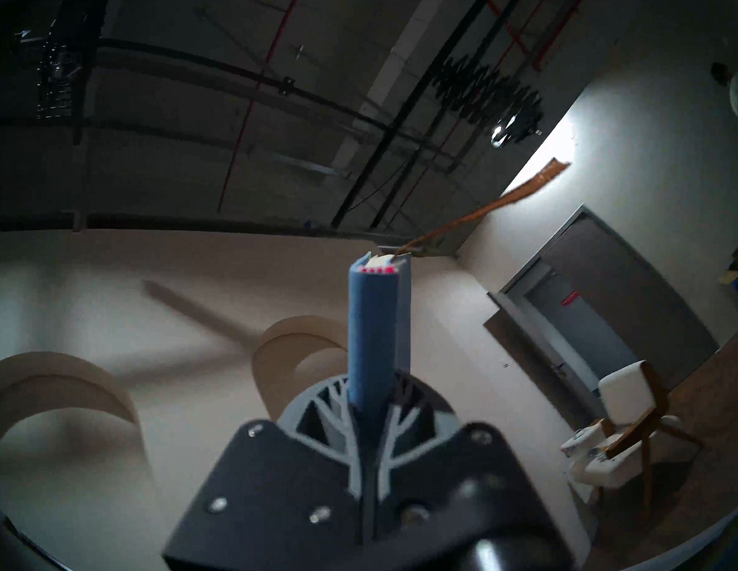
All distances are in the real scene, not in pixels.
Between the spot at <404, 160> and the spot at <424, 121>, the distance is 0.57 metres.
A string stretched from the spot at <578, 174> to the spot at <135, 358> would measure 4.25 metres.
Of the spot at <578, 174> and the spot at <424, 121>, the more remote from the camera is the spot at <424, 121>.
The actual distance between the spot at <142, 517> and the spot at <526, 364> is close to 3.42 metres.
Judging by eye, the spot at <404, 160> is 4.06 metres from the camera.
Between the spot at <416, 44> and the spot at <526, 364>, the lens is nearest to the spot at <416, 44>.
